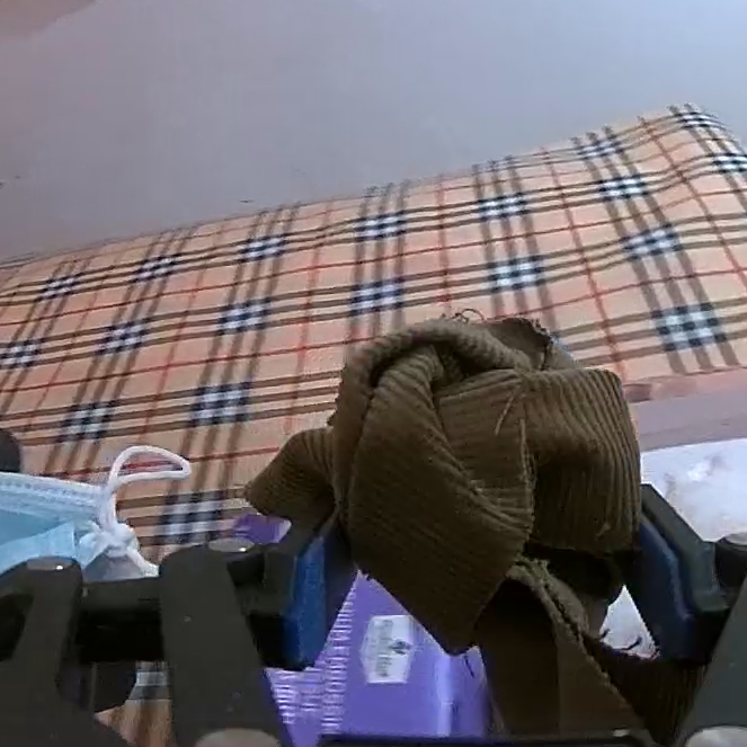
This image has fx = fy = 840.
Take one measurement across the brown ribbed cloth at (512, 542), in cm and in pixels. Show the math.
Actual span: about 4.5 cm
Edge pixels: (432, 633), (628, 411)
Apparent span = sqrt((628 - 432)^2 + (633 - 411)^2) = 296 px
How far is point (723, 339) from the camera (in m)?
0.47
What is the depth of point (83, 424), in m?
0.49
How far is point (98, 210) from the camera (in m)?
1.15
